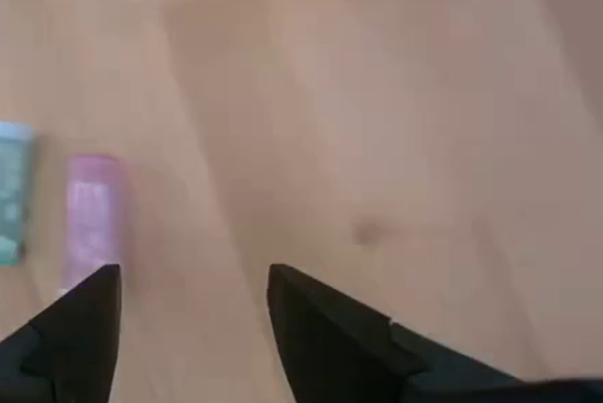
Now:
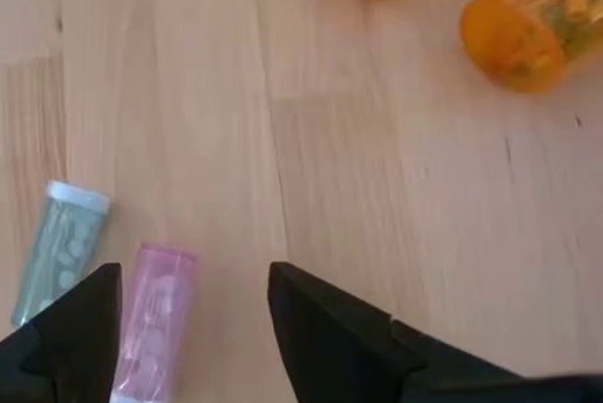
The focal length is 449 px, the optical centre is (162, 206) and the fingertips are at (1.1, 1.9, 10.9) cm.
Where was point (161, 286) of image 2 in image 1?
[94, 192]
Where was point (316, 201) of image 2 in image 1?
[214, 97]
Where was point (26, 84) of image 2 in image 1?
out of view
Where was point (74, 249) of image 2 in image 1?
[12, 182]
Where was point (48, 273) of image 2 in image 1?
out of view
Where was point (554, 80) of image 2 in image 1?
out of view
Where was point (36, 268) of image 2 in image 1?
out of view
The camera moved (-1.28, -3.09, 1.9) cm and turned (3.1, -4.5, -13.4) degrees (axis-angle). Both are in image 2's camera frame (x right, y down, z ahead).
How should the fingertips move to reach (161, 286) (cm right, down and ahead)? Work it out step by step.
Match in image 1: (94, 192)
Lens distortion: small
With the camera's turn undone = (94, 192) rotated by (-3.1, 4.5, 13.4) degrees = (132, 205)
Shift in y = 205 − 286 = -81 px
Pixels from centre = 205 − 206 = -1 px
Depth = (focal length × move down − pixels from centre × move ahead) / shift = (449 × (-3.09) − (-1) × 1.9) / (-81) = (-1387.41 − (-1.9)) / (-81) = -1385.51 / (-81) = 17.1 cm
Right of the camera = (x − centre x) × depth / focal length = (161 − 162) × 17.1 / 449 = 0.0 cm
Down from the camera = (y − centre y) × depth / focal length = (286 − 206) × 17.1 / 449 = 3.0 cm
From the fingertips = (right, down, depth) − fingertips = (0.0, 3.0, 17.1) − (1.1, 1.9, 10.9) = (-1.1, 1.1, 6.2) cm
Is that point where the fingertips would close? no
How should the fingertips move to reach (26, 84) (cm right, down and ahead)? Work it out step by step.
Match in image 1: out of view, so can't triangulate
Depth ≈ 21.9 cm
Right of the camera = (x − centre x) × depth / focal length = (26 − 162) × 21.9 / 449 = -6.6 cm
Down from the camera = (y − centre y) × depth / focal length = (84 − 206) × 21.9 / 449 = -6.0 cm
From the fingertips = (right, down, depth) − fingertips = (-6.6, -6.0, 21.9) − (1.1, 1.9, 10.9) = (-7.7, -7.9, 11.0) cm
Is that point where the fingertips would close? no
